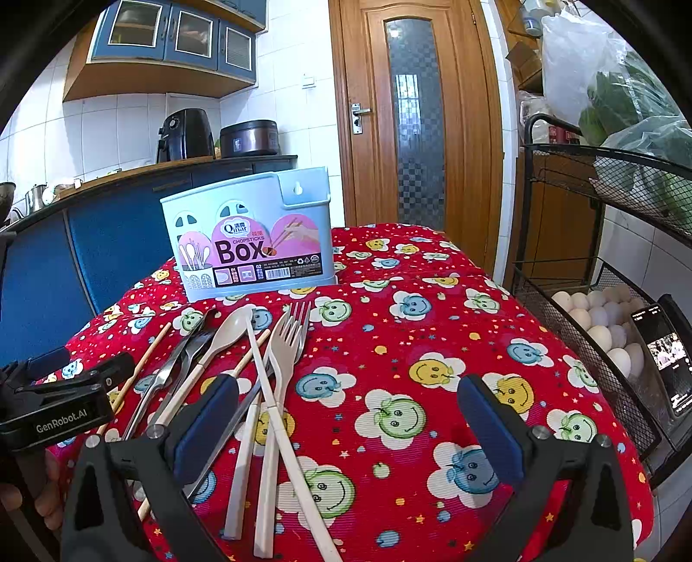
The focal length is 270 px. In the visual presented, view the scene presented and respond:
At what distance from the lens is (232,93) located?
118.5 cm

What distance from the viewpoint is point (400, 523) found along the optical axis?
0.083m

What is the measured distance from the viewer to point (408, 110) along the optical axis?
3.538 ft

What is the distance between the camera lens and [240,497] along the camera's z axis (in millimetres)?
95

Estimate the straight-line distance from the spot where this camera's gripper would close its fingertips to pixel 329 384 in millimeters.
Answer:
43

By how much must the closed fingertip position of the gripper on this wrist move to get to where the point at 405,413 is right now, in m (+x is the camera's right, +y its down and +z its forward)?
(0.032, 0.028, 0.009)

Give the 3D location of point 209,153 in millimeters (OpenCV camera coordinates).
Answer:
(-603, -643, 920)

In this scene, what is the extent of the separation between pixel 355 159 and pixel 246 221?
123.8cm

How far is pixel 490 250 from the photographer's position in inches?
51.28

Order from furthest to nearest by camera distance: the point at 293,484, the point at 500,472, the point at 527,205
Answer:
the point at 527,205 → the point at 293,484 → the point at 500,472

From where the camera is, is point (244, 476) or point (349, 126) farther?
point (349, 126)

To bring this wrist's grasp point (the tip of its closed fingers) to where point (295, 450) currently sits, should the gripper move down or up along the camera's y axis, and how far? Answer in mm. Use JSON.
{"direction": "down", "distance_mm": 43}

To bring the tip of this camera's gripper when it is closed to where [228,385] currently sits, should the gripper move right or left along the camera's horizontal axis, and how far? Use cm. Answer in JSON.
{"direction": "left", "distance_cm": 4.8}

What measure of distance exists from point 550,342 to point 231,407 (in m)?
0.224

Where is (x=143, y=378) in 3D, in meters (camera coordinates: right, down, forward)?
(-0.176, 0.068, 0.173)

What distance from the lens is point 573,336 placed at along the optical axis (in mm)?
233

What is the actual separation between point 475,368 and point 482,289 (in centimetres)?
12.4

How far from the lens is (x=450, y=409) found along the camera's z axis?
0.135 metres

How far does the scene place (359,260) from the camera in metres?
0.381

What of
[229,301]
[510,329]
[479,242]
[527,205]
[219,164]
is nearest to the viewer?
[510,329]

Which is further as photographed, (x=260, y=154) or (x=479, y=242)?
(x=479, y=242)

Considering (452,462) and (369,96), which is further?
(369,96)

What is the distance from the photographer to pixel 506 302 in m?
0.238

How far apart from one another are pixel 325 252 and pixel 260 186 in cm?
9.6

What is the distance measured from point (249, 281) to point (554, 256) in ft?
3.019

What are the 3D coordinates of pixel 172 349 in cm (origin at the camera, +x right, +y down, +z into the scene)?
(-16.1, 4.6, 20.5)

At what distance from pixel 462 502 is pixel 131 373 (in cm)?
21.3
